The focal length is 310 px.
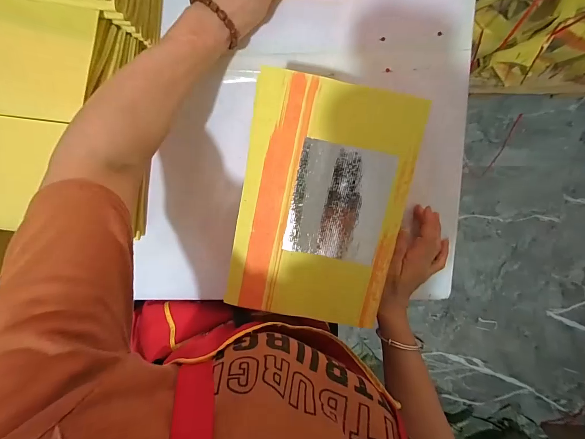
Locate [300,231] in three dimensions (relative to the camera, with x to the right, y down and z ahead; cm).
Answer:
(0.8, 1.2, 30.5)

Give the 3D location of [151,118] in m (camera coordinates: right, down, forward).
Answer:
(-0.123, -0.088, 0.276)

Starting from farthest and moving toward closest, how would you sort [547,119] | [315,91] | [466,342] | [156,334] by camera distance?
[466,342] → [547,119] → [156,334] → [315,91]

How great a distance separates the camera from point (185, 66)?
0.30m

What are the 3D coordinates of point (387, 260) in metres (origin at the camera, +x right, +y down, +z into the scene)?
(0.093, 0.041, 0.310)

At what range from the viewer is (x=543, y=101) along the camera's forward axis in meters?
1.22

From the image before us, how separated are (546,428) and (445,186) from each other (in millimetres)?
1903

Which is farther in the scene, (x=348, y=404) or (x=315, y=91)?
(x=315, y=91)

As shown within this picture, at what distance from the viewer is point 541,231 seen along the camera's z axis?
1.34m

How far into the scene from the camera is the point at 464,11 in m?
0.38

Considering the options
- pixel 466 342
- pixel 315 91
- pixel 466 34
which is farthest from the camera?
pixel 466 342

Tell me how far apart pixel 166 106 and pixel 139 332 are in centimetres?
35.5

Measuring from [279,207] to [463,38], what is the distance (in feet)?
1.03

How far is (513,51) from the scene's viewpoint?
0.83m

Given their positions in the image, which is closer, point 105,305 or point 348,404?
point 105,305

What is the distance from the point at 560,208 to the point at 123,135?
166.1cm

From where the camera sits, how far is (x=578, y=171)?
1.30 m

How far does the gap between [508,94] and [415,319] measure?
0.96 metres

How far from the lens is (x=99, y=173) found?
0.24 m

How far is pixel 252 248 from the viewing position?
1.010ft

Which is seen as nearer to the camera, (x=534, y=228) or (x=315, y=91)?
(x=315, y=91)

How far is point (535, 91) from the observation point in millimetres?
1160

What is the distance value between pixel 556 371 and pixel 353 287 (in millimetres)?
1756
